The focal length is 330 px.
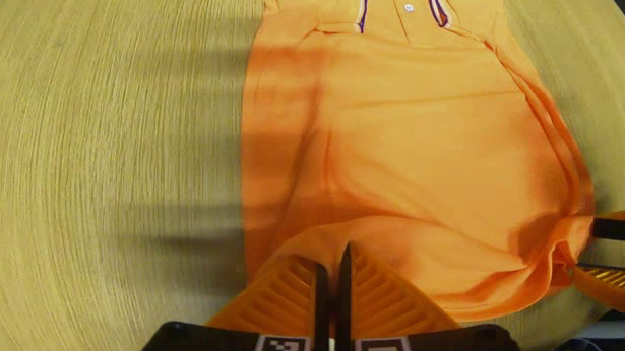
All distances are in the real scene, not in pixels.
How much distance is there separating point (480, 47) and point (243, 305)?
323mm

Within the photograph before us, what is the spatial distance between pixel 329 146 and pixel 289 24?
12.8 centimetres

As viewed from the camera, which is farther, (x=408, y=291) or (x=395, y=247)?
(x=395, y=247)

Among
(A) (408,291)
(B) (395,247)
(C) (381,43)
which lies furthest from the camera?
(C) (381,43)

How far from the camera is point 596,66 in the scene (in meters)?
0.303

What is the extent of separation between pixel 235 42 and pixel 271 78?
0.178 ft

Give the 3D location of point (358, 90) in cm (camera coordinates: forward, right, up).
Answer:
(24.6, 3.6, 7.5)

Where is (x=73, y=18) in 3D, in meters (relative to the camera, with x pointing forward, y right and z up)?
(0.234, -0.258, 0.167)

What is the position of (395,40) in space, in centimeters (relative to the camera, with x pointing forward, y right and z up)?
(26.4, 7.6, 13.8)

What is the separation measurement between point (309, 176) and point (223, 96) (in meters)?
0.096

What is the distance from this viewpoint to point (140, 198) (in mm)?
212

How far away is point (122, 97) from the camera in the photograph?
8.88 inches

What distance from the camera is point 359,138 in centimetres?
23.6

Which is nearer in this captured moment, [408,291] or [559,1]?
[408,291]

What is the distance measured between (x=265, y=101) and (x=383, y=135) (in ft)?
0.308

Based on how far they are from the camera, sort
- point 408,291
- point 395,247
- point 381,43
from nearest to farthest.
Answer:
1. point 408,291
2. point 395,247
3. point 381,43

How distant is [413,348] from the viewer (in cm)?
7.3

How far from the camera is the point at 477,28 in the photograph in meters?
0.274

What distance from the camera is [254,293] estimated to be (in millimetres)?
114

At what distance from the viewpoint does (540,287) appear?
198 mm

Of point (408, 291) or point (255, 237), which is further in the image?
point (255, 237)

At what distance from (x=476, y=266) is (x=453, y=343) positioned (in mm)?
158

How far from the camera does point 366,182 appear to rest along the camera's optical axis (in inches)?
8.95
